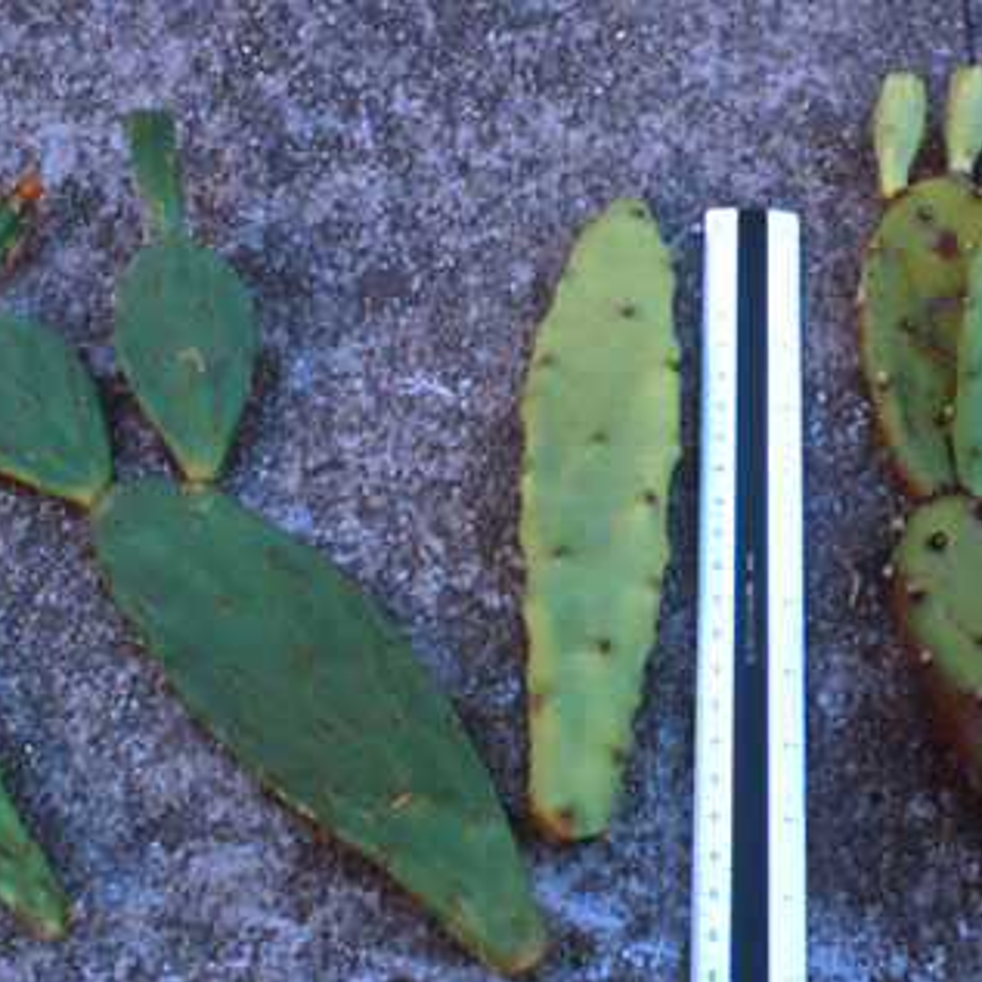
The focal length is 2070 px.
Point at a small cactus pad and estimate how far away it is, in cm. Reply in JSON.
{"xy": [596, 509], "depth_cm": 71.6}
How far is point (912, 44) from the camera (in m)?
0.841
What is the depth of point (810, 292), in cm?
79.6
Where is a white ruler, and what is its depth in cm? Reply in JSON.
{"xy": [751, 676], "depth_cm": 72.8}
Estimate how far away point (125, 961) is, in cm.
70.2
